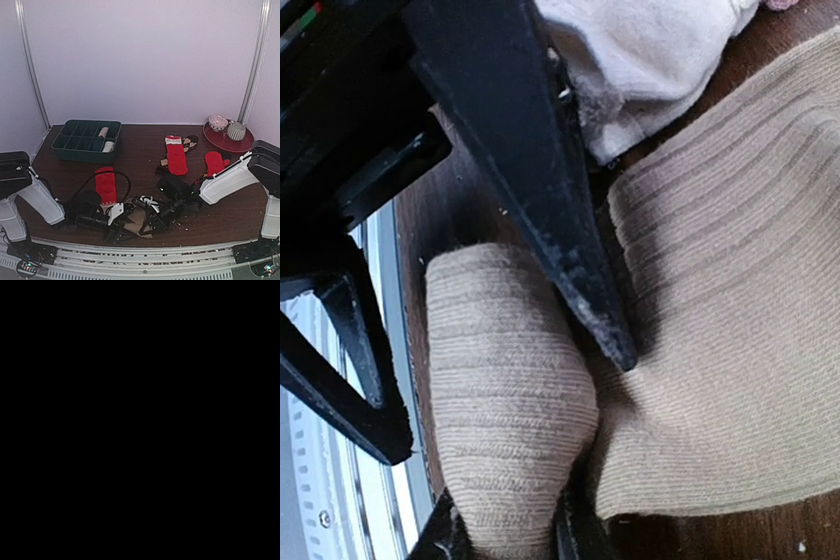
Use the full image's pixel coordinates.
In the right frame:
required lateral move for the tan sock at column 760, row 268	right
